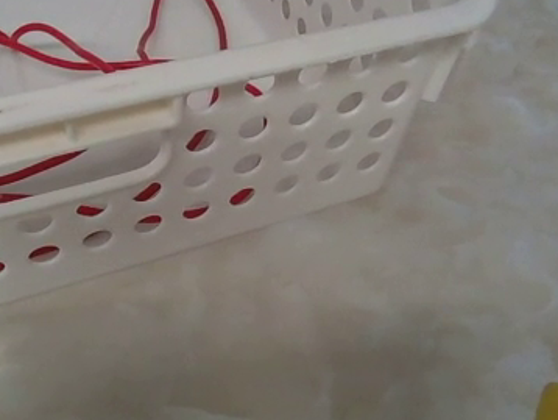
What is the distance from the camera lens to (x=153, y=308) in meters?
0.183

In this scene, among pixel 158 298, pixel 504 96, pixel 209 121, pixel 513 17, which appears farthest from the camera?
pixel 513 17

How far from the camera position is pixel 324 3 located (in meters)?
0.227

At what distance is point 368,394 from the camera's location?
17.5cm

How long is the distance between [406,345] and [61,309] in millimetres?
102

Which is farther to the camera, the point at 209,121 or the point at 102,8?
the point at 102,8

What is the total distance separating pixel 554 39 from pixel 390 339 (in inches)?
7.76

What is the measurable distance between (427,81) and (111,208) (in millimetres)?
96

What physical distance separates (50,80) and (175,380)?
13.5cm

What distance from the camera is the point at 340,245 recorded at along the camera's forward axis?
0.680 ft

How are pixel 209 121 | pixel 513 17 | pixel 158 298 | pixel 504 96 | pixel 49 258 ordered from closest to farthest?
pixel 209 121
pixel 49 258
pixel 158 298
pixel 504 96
pixel 513 17

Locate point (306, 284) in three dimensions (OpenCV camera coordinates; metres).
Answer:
(0.008, 0.023, 0.195)

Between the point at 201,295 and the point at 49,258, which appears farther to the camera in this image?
the point at 201,295

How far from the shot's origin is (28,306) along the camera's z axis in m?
0.177

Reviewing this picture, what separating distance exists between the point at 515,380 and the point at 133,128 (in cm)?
13.1

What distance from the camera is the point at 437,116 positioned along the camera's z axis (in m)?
0.257

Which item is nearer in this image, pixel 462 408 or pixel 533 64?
pixel 462 408

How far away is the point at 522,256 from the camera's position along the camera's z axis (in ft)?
0.700

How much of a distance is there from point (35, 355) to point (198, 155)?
7.4cm

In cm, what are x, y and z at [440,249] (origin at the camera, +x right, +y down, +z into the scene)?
(5.4, 1.3, 21.1)

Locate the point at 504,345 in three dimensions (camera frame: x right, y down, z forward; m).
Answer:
(0.067, 0.040, 0.190)

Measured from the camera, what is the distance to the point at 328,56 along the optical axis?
0.137 m

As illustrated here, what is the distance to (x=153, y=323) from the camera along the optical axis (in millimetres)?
180
